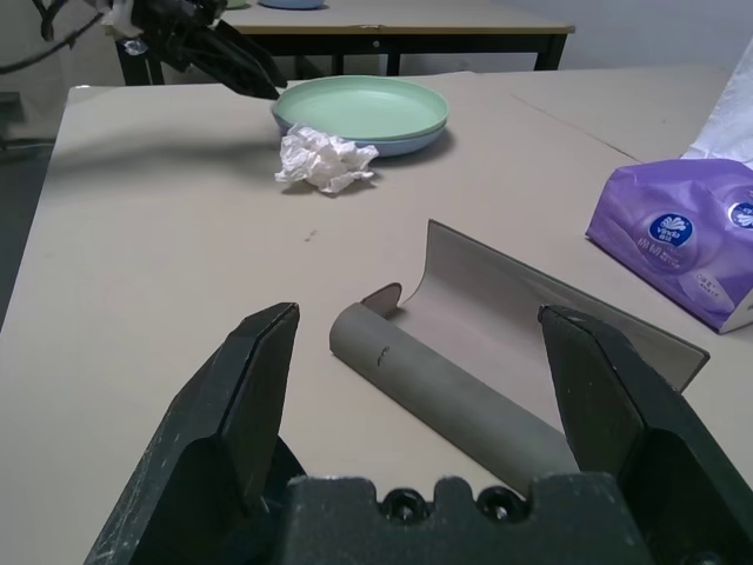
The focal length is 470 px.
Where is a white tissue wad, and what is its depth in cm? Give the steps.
Pixel: (327, 161)
Edge pixels: (280, 150), (373, 173)
Apparent size = sqrt((373 - 280)^2 + (173 - 150)^2) = 96 px
True size ≈ 8.6 cm
Depth = focal length * true size / apparent size = 470 * 8.6 / 96 = 42.1 cm
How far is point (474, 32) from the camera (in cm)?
123.5
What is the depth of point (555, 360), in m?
0.115
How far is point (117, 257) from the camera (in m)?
0.306
